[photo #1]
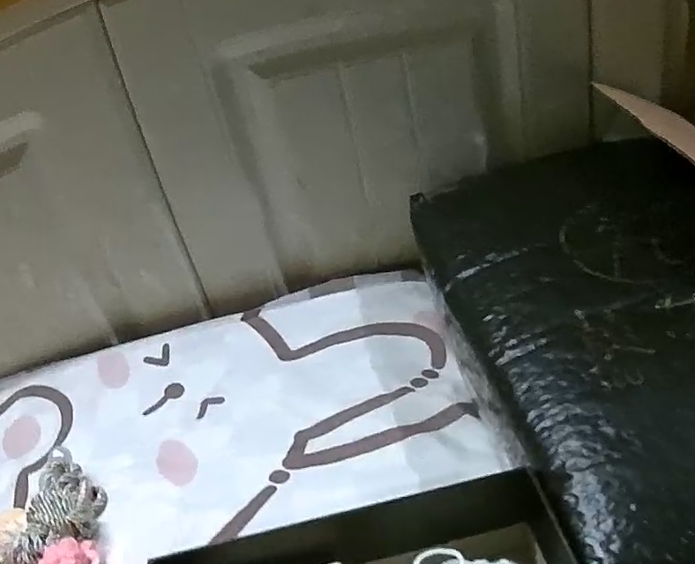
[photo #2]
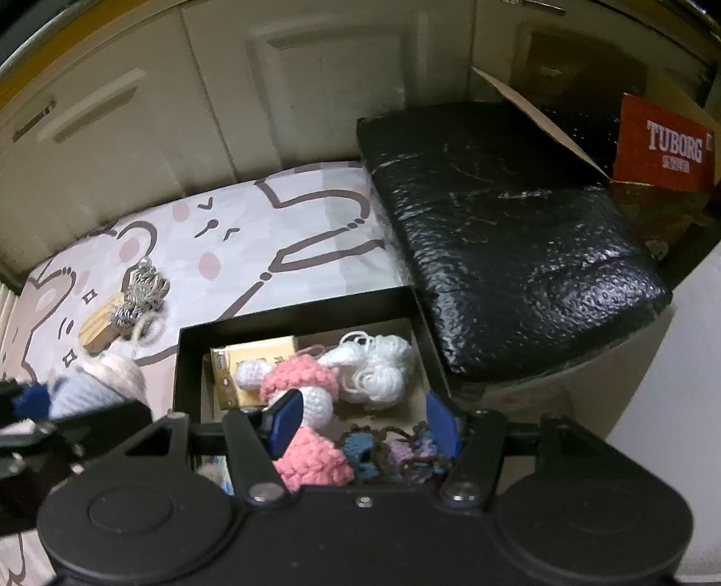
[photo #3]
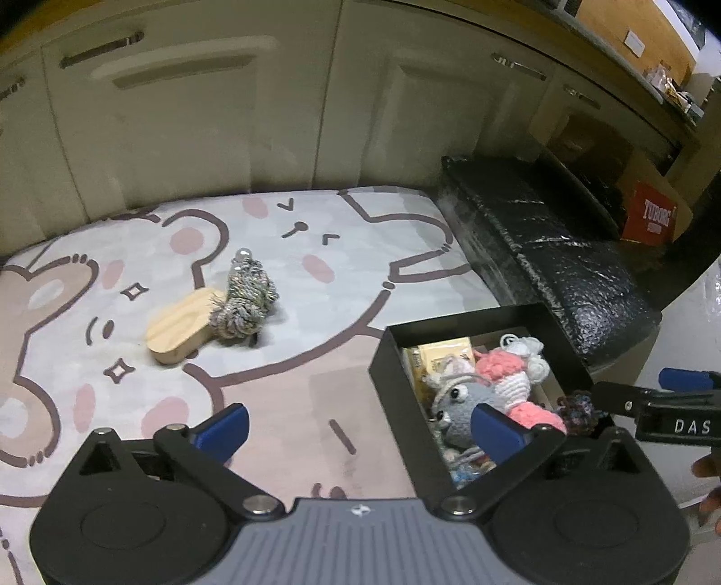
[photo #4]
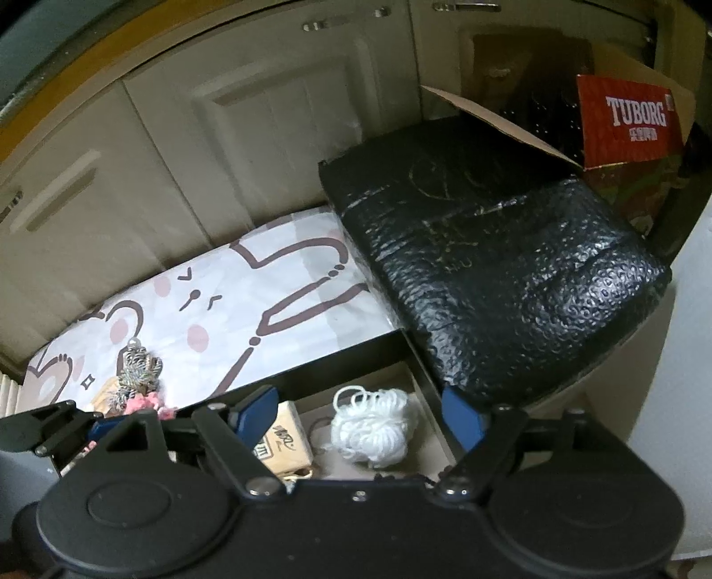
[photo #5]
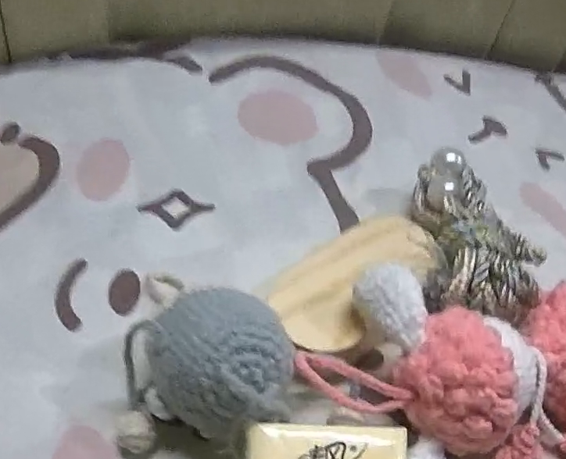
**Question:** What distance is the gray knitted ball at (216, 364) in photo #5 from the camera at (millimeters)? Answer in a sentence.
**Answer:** The photo places the gray knitted ball at (216, 364) in photo #5 at a depth of 180 mm.

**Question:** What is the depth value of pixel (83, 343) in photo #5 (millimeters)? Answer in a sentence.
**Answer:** The distance from the camera to pixel (83, 343) in photo #5 is 227 mm.

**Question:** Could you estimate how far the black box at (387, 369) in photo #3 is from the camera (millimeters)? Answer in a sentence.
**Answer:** Seen from the camera, the black box at (387, 369) in photo #3 lies at a depth of 282 mm.

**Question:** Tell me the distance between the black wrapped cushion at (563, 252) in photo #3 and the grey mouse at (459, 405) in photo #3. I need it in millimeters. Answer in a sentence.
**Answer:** The segment joining the black wrapped cushion at (563, 252) in photo #3 and the grey mouse at (459, 405) in photo #3 has a length of 304 mm.

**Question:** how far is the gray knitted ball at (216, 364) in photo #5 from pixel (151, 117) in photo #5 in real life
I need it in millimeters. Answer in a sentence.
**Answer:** The estimated distance from the gray knitted ball at (216, 364) in photo #5 to pixel (151, 117) in photo #5 is 194 mm.

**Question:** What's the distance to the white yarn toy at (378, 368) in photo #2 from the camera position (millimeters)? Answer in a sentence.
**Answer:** The depth of the white yarn toy at (378, 368) in photo #2 is 246 mm.

